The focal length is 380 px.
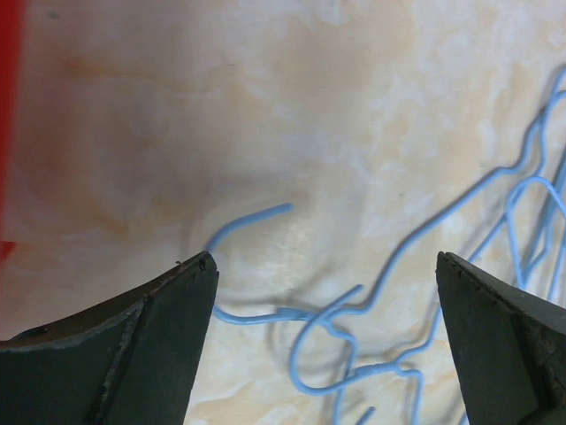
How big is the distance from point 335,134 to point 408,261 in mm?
90

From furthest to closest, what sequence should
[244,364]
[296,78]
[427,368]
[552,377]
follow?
[427,368] → [244,364] → [296,78] → [552,377]

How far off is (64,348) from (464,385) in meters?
0.11

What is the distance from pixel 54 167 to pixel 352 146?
0.414ft

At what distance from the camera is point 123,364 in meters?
0.09

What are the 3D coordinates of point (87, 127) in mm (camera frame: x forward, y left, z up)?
(149, 71, 31)

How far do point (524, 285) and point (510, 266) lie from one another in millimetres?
26

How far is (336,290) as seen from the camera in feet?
0.67

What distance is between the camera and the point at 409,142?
0.20 meters

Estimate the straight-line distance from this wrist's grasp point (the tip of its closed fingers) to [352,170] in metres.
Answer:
0.06

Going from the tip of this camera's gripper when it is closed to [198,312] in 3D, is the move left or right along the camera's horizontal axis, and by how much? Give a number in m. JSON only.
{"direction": "left", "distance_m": 0.045}

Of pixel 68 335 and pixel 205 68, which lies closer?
pixel 68 335

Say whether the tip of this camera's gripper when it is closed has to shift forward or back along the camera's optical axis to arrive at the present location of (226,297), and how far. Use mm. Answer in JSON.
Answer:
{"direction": "forward", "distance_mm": 35}

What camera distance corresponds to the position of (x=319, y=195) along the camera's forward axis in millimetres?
189

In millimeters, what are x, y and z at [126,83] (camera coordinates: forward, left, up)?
(150, 58, 48)

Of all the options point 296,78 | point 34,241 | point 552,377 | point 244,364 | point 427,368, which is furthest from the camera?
point 427,368

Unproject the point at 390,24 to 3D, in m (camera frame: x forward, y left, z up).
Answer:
(0.183, -0.053, 0.093)

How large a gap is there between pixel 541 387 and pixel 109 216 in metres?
0.15

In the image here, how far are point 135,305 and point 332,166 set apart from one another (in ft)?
0.39

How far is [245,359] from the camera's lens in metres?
0.19

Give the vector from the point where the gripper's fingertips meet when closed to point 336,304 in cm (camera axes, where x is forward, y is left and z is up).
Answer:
(5.9, -1.3, -3.1)

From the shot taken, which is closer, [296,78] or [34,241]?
[34,241]

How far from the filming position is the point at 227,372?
19.2 cm

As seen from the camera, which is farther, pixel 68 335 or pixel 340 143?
pixel 340 143

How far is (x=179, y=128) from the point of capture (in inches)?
6.29

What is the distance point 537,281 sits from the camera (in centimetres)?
27.2

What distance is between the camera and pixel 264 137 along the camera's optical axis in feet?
0.57
